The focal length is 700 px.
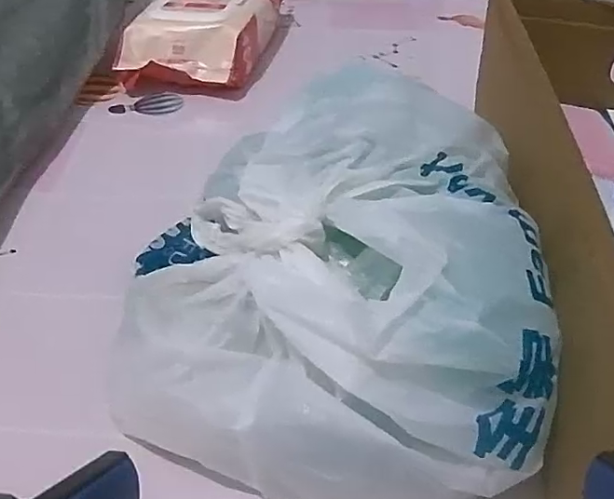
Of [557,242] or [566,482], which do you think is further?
[557,242]

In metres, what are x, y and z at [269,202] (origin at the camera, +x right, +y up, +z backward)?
(-0.016, 0.021, -0.304)

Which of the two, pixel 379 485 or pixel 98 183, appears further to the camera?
pixel 98 183

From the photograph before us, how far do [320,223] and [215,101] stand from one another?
0.31 m

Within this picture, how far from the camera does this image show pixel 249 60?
0.57 metres

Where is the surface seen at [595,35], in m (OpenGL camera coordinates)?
(0.214, 0.164, -0.475)

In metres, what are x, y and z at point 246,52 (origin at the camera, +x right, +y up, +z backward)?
(-0.052, 0.166, -0.569)

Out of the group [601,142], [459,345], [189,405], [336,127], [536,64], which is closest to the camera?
[459,345]

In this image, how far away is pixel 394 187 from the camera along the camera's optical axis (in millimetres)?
298

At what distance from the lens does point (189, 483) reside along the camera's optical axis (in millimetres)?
294

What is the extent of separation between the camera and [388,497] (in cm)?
24.3

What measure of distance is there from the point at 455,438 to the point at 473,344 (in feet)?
0.11

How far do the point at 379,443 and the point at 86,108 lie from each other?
1.365ft

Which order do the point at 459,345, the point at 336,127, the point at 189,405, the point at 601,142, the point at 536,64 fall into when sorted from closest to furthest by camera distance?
the point at 459,345 → the point at 189,405 → the point at 336,127 → the point at 536,64 → the point at 601,142

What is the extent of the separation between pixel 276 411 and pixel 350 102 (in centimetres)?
15.5

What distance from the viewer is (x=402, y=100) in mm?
330

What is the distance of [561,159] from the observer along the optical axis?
0.29 meters

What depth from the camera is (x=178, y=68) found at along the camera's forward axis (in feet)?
1.82

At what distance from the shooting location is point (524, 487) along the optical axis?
0.28 m

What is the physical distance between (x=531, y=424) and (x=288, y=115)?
198 millimetres

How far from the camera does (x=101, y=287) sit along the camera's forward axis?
389 mm

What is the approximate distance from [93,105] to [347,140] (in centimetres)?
32.4

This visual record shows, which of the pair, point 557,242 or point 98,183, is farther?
point 98,183
